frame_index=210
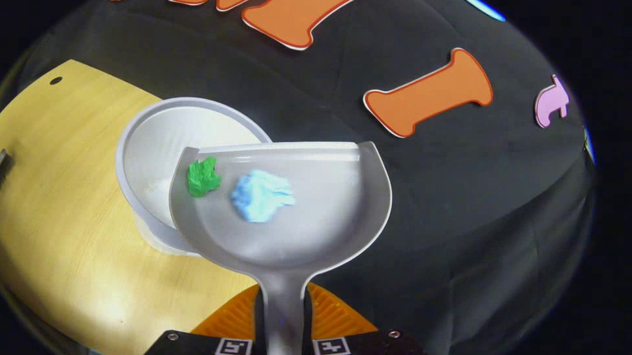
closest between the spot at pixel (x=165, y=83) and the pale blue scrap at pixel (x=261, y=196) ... pale blue scrap at pixel (x=261, y=196)
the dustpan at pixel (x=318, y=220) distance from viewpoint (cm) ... 16.4
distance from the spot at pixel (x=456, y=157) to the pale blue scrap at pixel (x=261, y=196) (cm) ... 42.8
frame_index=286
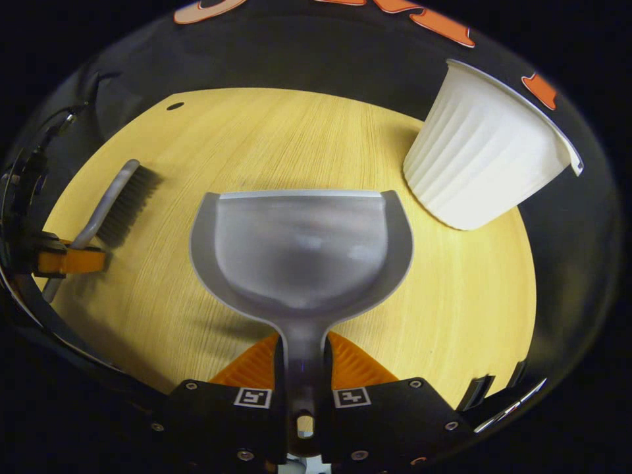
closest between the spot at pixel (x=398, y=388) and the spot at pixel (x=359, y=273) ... spot at pixel (x=398, y=388)
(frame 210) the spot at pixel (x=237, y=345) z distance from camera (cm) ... 5.1
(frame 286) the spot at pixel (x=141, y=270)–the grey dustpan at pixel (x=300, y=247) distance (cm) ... 16.3
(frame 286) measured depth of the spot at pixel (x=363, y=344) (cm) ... 15.3
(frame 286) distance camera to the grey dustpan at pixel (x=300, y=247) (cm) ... 16.7
